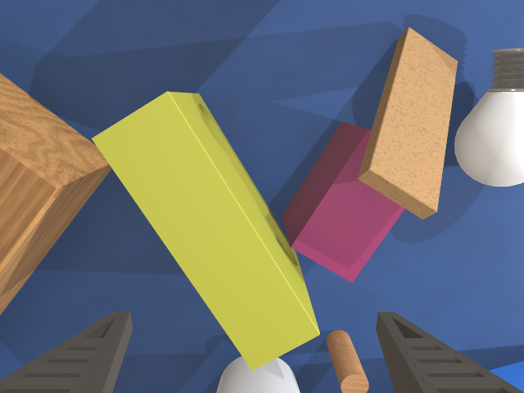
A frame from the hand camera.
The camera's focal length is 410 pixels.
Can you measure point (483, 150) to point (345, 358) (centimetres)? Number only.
17.3
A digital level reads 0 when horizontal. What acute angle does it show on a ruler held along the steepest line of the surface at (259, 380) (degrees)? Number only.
85
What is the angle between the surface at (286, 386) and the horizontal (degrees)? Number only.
85
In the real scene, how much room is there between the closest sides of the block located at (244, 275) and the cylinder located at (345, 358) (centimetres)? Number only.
7.6
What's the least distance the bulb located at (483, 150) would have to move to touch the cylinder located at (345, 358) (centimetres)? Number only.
15.4
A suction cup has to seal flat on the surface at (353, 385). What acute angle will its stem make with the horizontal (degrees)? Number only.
90
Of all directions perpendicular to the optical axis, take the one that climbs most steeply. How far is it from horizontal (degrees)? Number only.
14
